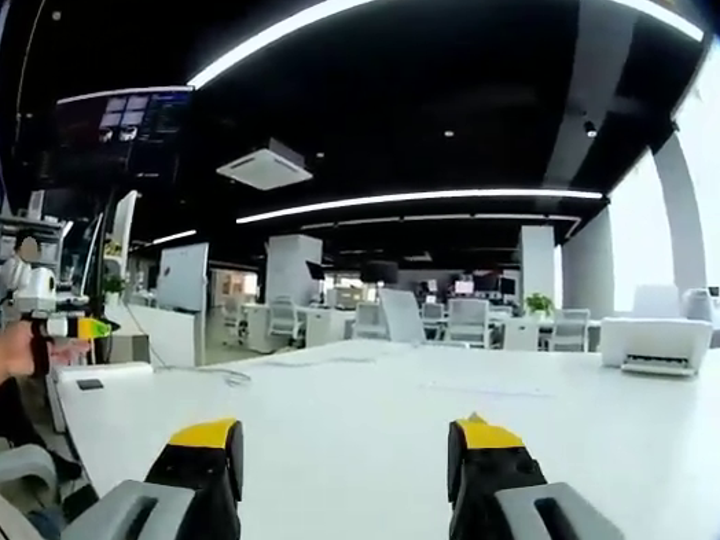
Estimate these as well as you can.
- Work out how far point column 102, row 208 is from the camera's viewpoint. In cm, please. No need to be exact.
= 67
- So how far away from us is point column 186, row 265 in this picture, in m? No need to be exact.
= 2.32
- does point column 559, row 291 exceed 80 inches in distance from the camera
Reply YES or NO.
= YES
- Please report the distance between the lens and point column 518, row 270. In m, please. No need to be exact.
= 5.04
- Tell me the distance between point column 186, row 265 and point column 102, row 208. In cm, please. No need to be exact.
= 182
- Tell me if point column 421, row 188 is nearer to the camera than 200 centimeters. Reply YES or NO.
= NO
